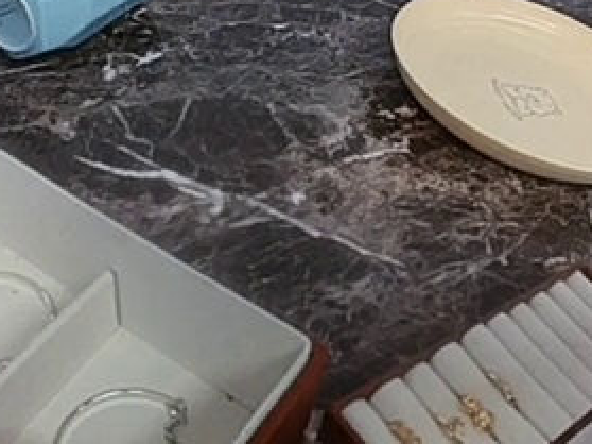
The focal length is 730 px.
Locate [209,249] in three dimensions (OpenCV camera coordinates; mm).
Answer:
(-40, 12, 331)

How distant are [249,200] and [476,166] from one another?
0.14m

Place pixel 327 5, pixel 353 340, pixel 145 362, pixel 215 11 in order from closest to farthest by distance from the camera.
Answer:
1. pixel 145 362
2. pixel 353 340
3. pixel 215 11
4. pixel 327 5

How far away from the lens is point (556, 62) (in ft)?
1.62

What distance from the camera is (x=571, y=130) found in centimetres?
44.3

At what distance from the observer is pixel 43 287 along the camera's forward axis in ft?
0.96

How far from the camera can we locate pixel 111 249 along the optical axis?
256 millimetres

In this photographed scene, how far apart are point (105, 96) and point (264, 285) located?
15.7 centimetres

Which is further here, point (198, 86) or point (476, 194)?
point (198, 86)

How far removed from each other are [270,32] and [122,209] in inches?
7.42

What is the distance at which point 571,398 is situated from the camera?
0.893ft

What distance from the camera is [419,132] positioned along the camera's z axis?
419mm

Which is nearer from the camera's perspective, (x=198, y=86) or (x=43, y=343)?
(x=43, y=343)

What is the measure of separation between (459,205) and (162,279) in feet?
0.61

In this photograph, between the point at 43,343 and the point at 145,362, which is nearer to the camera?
the point at 43,343

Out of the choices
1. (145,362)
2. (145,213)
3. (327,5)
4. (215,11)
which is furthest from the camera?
(327,5)

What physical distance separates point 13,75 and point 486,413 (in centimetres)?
31.7

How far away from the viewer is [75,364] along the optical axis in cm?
26.5

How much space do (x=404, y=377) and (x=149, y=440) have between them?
99 millimetres

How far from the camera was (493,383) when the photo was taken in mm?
272

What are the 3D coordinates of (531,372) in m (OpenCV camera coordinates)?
(0.095, 0.061, 0.280)

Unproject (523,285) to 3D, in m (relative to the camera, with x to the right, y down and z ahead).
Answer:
(0.111, 0.031, 0.345)

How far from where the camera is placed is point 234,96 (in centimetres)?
41.5
